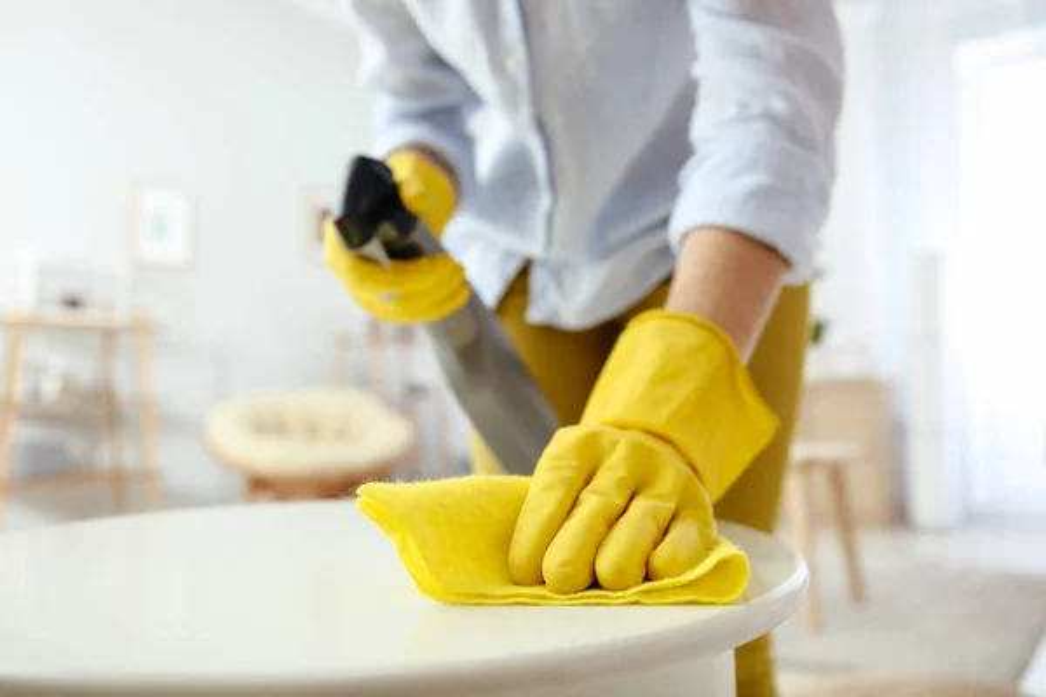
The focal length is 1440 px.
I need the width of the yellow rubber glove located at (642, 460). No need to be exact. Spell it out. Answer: One hundred twenty-one millimetres.
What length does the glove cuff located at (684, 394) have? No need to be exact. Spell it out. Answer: One hundred thirty-five millimetres.
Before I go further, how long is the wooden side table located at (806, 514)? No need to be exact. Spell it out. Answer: Four hundred eighty-two millimetres.
